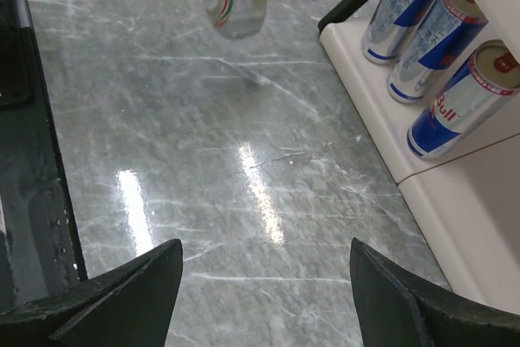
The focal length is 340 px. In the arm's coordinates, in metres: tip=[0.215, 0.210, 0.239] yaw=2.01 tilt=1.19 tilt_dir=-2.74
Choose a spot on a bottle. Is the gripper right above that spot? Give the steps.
Bottle: pixel (237, 19)
Going straight down, the gripper lands at: (256, 290)
Error right in the image ≈ -0.025 m
Error up in the image ≈ 0.250 m
Image right, in the arm's axes = (cos(yaw), sin(yaw)) = (cos(2.01), sin(2.01)) = (-0.425, 0.905)
Image up, in the arm's axes = (-sin(yaw), cos(yaw)) = (-0.905, -0.425)
Move = error right × image right + error up × image up = -0.025 × (-0.425, 0.905) + 0.250 × (-0.905, -0.425) = (-0.216, -0.129) m
Target = tip + move = (0.215, 0.210) + (-0.216, -0.129) = (-0.001, 0.081) m
Distance to move = √((-0.216)² + (-0.129)²) = 0.252 m
Lined up (within 0.02 m)? 0.252 ≥ 0.02, so no
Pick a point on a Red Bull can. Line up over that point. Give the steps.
Red Bull can: pixel (490, 78)
Going straight down, the gripper lands at: (256, 290)
Error right in the image ≈ 0.190 m
Error up in the image ≈ 0.160 m
Image right, in the arm's axes = (cos(yaw), sin(yaw)) = (cos(2.01), sin(2.01)) = (-0.425, 0.905)
Image up, in the arm's axes = (-sin(yaw), cos(yaw)) = (-0.905, -0.425)
Move = error right × image right + error up × image up = 0.190 × (-0.425, 0.905) + 0.160 × (-0.905, -0.425) = (-0.226, 0.104) m
Target = tip + move = (0.215, 0.210) + (-0.226, 0.104) = (-0.011, 0.314) m
Distance to move = √((-0.226)² + 0.104²) = 0.249 m
Lined up before moving (within 0.02 m)? 0.249 ≥ 0.02, so no
